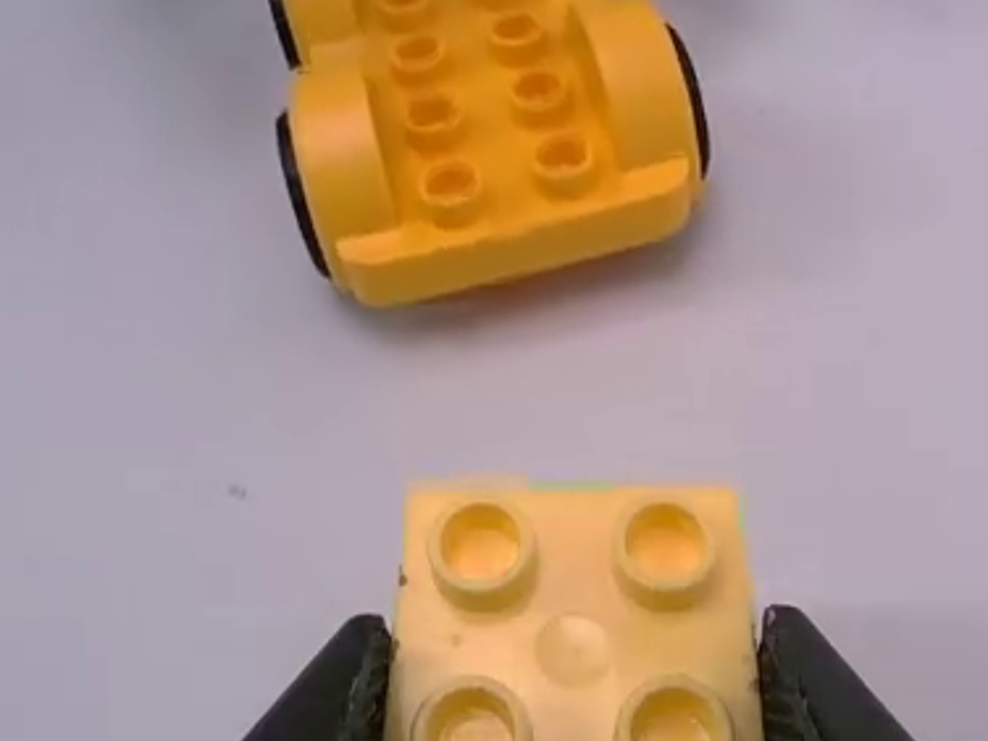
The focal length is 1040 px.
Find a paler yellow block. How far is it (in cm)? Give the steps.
Pixel: (574, 739)
Endpoints: (390, 696), (758, 696)
Size in pixels = 758 - 390 = 368 px
Real size ~ 3.1 cm
Depth = focal length * real size / size in pixels = 1040 * 3.1 / 368 = 8.8 cm
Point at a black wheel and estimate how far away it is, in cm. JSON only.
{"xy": [287, 148], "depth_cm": 14.8}
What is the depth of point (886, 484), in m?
0.13
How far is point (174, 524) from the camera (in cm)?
14.0
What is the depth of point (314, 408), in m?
0.15
